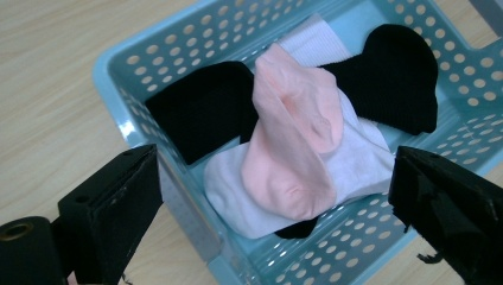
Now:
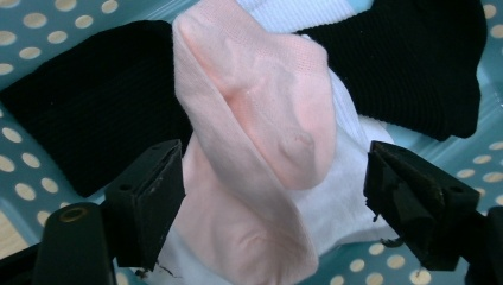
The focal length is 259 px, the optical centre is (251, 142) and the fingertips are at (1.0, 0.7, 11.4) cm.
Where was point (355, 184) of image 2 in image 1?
[357, 155]
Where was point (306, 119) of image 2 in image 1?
[326, 112]
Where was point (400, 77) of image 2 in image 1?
[382, 93]
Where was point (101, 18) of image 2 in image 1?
[204, 60]
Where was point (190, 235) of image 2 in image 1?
[253, 189]
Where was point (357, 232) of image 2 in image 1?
[360, 188]
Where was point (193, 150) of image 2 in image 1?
[258, 133]
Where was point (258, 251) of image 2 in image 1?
[298, 197]
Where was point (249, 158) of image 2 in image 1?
[294, 133]
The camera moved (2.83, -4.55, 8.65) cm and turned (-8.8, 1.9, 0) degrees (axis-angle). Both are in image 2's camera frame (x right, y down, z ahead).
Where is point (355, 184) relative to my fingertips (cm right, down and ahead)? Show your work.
Same point in image 1: (357, 155)
Lens distortion: small
Without the rotation = (357, 155) rotated by (8.8, -1.9, 0) degrees = (347, 115)
Disparity in y = 115 − 184 = -69 px
Pixels from centre = 115 − 142 = -27 px
Depth = (focal length × move down − pixels from centre × move ahead) ÷ disparity = (259 × (-4.55) − (-27) × 8.65) ÷ (-69) = (-1178.45 − (-233.55)) ÷ (-69) = -944.9 ÷ (-69) = 13.7 cm
Right of the camera = (x − centre x) × depth ÷ focal length = (355 − 251) × 13.7 ÷ 259 = 5.5 cm
Down from the camera = (y − centre y) × depth ÷ focal length = (184 − 142) × 13.7 ÷ 259 = 2.2 cm
From the fingertips = (right, down, depth) − fingertips = (5.5, 2.2, 13.7) − (1.0, 0.7, 11.4) = (4.5, 1.5, 2.3) cm
Would closing now pinch that exact spot? no
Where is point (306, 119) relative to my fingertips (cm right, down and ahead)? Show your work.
Same point in image 1: (326, 112)
Lens distortion: small
Without the rotation = (326, 112) rotated by (8.8, -1.9, 0) degrees = (319, 71)
Disparity in y = 71 − 119 = -48 px
Pixels from centre = 71 − 142 = -71 px
Depth = (focal length × move down − pixels from centre × move ahead) ÷ disparity = (259 × (-4.55) − (-71) × 8.65) ÷ (-48) = (-1178.45 − (-614.15)) ÷ (-48) = -564.3 ÷ (-48) = 11.8 cm
Right of the camera = (x − centre x) × depth ÷ focal length = (306 − 251) × 11.8 ÷ 259 = 2.5 cm
Down from the camera = (y − centre y) × depth ÷ focal length = (119 − 142) × 11.8 ÷ 259 = -1.0 cm
From the fingertips = (right, down, depth) − fingertips = (2.5, -1.0, 11.8) − (1.0, 0.7, 11.4) = (1.5, -1.7, 0.4) cm
Would closing now pinch that exact spot? maybe
